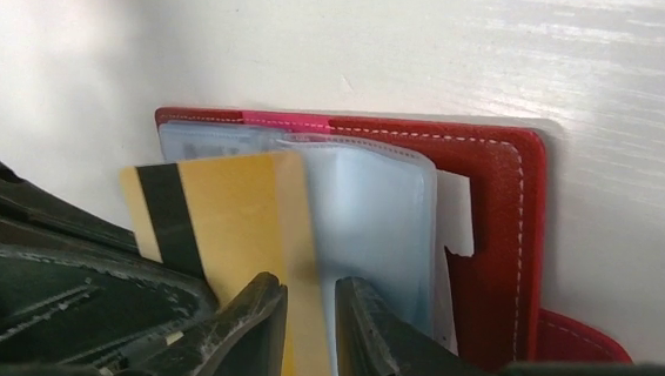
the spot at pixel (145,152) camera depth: 236 millimetres
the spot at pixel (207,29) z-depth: 174 millimetres
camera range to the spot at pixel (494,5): 104 millimetres
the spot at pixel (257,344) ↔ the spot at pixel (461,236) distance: 52 millimetres
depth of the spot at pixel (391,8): 121 millimetres
